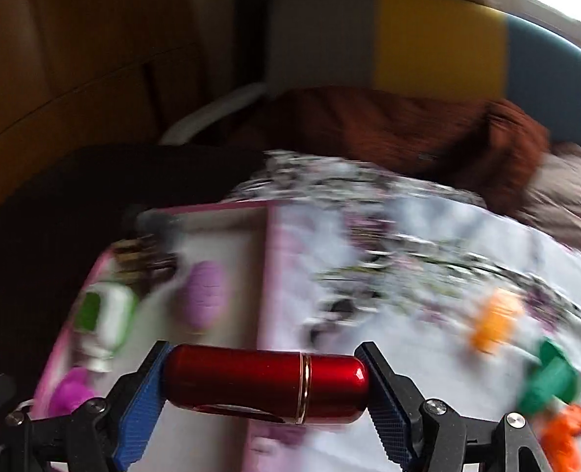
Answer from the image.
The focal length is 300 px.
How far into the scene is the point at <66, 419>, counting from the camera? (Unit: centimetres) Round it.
Depth: 5 cm.

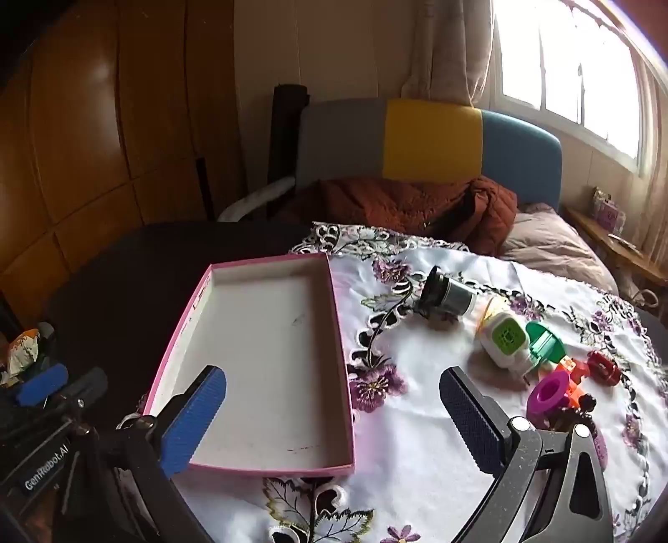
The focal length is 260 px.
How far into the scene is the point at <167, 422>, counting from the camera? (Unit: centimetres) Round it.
Depth: 6 cm.

